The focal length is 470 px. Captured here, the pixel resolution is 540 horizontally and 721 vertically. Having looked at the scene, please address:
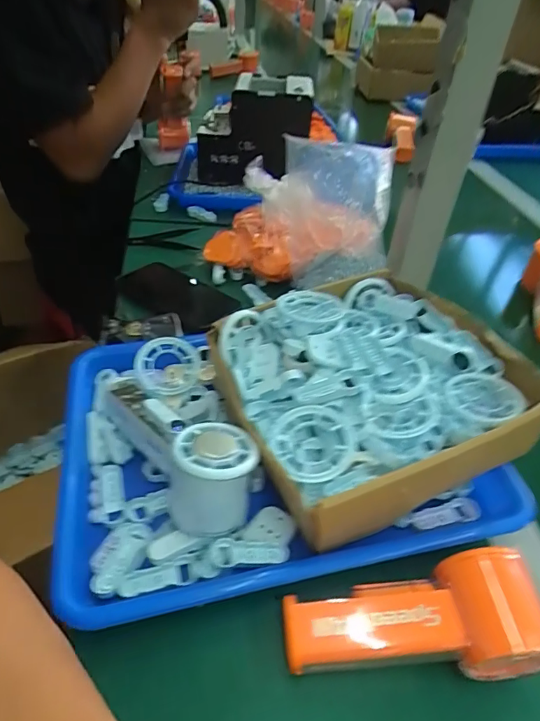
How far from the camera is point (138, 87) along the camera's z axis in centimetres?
80.5

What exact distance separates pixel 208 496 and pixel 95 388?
0.157 meters

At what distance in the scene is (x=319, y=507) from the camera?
28.3cm

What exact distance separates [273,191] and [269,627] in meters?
0.468

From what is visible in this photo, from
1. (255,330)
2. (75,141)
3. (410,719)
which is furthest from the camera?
(75,141)

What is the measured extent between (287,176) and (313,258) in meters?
0.105

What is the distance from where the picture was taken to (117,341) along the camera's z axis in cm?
46.5

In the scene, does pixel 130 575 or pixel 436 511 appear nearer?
pixel 130 575

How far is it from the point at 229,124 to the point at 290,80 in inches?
4.45

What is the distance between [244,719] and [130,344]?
0.311 metres

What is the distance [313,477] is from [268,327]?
0.149 metres

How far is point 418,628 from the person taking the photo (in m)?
0.275

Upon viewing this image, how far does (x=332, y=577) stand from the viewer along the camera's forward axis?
0.994 ft

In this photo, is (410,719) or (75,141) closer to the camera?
(410,719)

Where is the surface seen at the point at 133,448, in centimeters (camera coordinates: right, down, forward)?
(-11.2, 7.2, 38.9)

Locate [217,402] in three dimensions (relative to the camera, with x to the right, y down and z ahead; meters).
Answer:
(-0.048, 0.038, 0.433)

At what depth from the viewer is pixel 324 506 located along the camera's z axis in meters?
0.282

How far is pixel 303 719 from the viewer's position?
0.270 meters

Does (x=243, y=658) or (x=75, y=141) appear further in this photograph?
(x=75, y=141)

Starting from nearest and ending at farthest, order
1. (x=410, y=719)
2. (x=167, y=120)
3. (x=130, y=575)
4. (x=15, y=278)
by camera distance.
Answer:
(x=410, y=719), (x=130, y=575), (x=167, y=120), (x=15, y=278)

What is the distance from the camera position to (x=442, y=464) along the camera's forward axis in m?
0.298

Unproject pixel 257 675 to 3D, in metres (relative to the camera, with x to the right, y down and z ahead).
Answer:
(-0.007, 0.188, 0.283)

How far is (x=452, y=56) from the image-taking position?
1.158 feet
